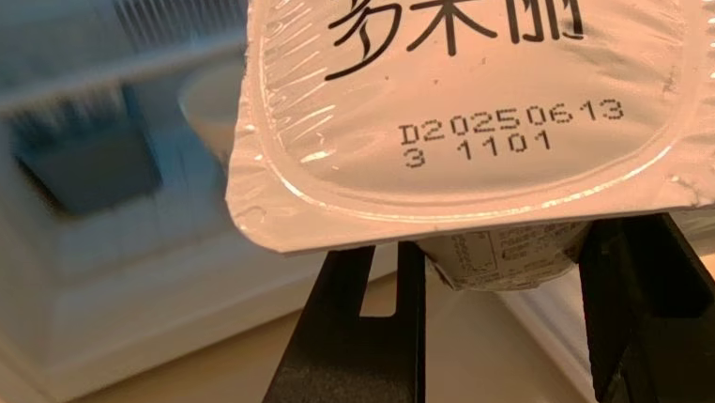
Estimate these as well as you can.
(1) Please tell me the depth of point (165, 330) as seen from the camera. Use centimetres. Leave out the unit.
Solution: 46
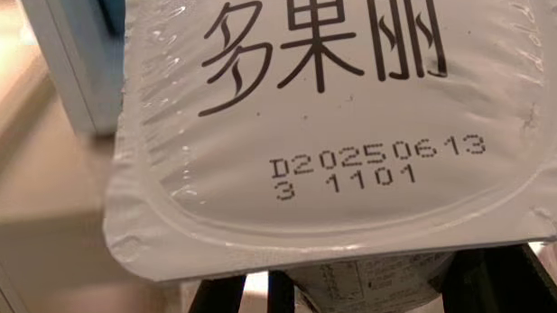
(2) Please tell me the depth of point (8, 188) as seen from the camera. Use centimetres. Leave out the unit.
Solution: 58
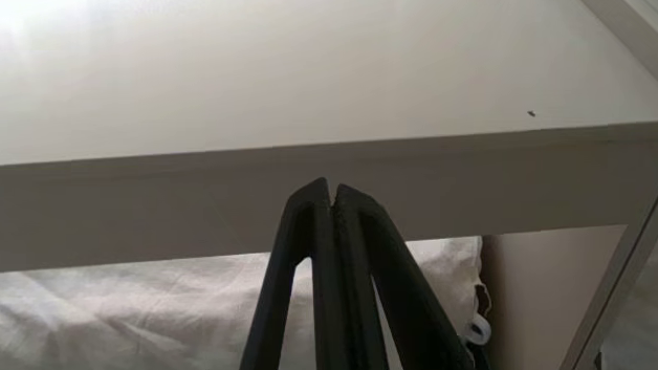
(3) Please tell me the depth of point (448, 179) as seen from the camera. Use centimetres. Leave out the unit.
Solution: 47
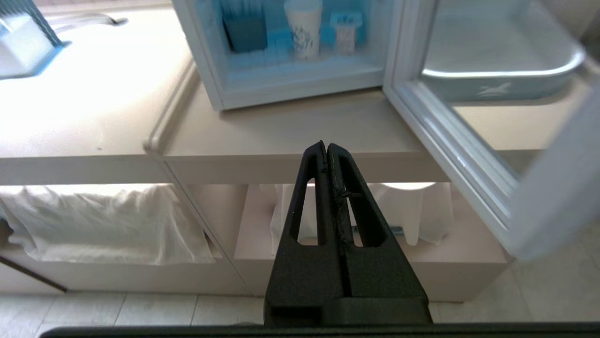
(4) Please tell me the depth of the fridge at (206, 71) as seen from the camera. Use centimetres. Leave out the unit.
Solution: 55
